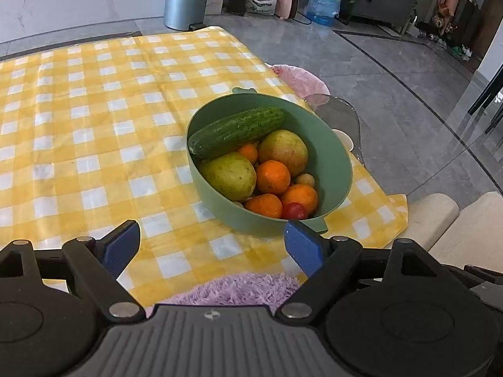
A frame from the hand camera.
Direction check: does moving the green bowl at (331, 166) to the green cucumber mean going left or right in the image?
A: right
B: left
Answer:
B: left
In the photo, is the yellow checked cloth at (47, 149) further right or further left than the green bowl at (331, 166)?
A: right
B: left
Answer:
B: left
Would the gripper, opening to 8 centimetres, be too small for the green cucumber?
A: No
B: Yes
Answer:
A: No
